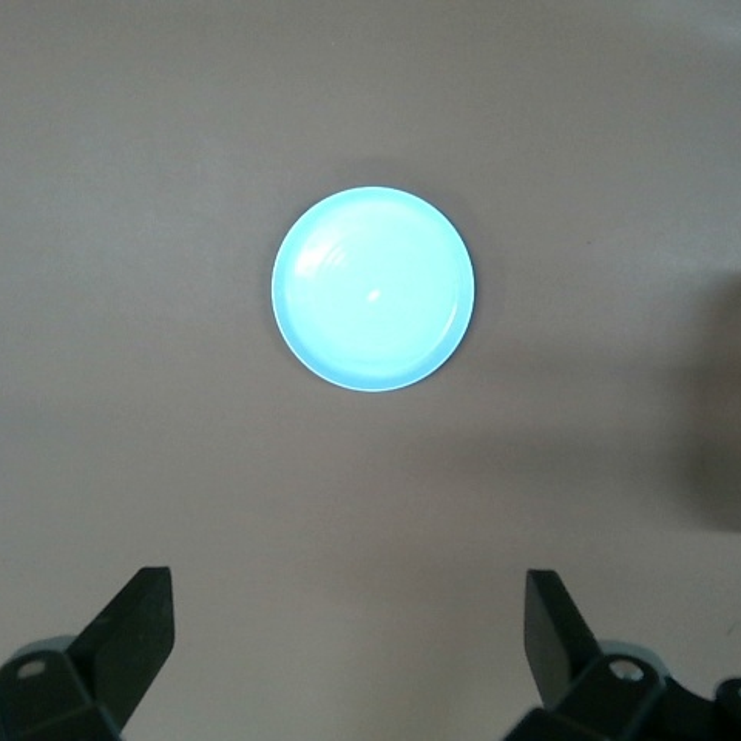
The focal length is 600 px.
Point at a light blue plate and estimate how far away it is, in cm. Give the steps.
Location: (372, 277)
Edges: (372, 187), (372, 391)
Span in the image = 391 - 187 = 204 px
Actual span ~ 18.5 cm
Distance from the camera = focal length * actual span / span in the image = 600 * 18.5 / 204 = 54.4 cm
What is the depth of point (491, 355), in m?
0.57
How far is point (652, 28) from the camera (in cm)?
52.9
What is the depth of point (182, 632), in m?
0.61
